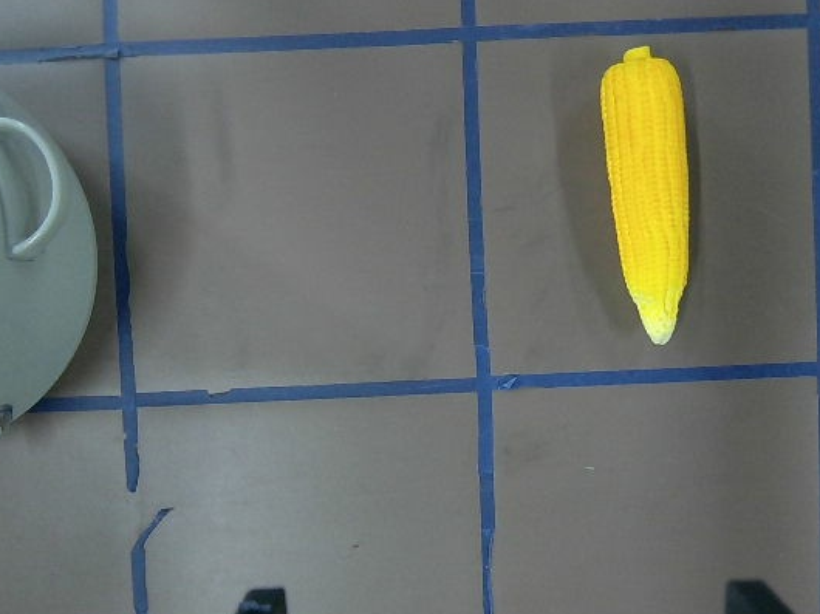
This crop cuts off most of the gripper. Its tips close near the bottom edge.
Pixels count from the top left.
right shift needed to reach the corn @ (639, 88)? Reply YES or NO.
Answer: YES.
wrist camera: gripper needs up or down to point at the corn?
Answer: up
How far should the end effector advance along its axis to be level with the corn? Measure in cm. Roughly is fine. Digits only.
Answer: 30
